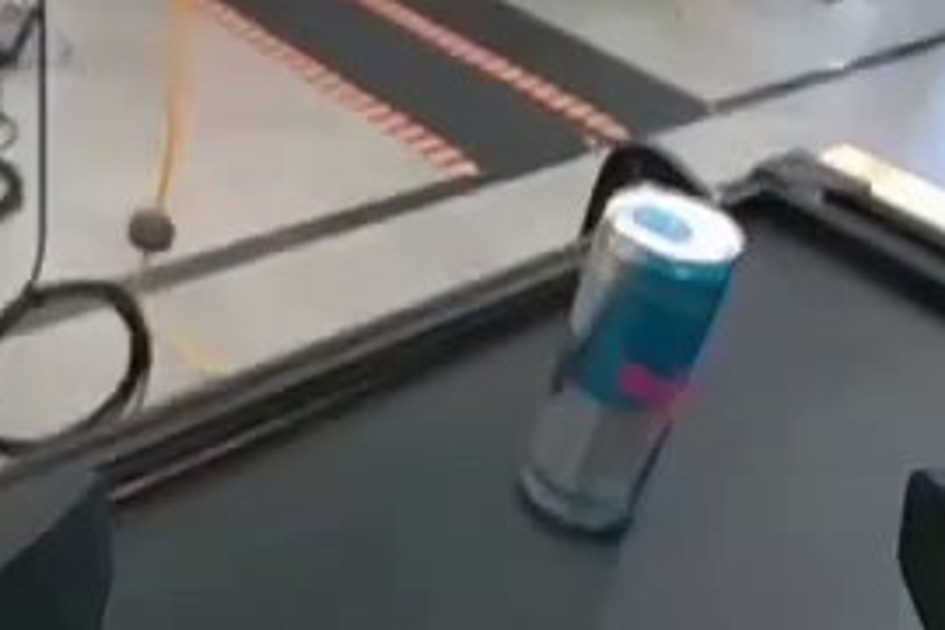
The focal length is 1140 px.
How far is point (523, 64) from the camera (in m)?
3.315
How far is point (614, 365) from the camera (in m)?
0.433
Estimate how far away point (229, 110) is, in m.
2.750
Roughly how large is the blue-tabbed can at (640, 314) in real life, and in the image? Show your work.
Actual span ≈ 14.5 cm
Opposite edges: (563, 527), (683, 198)
Span in pixels = √((683 − 563)² + (527 − 198)²) = 350 px
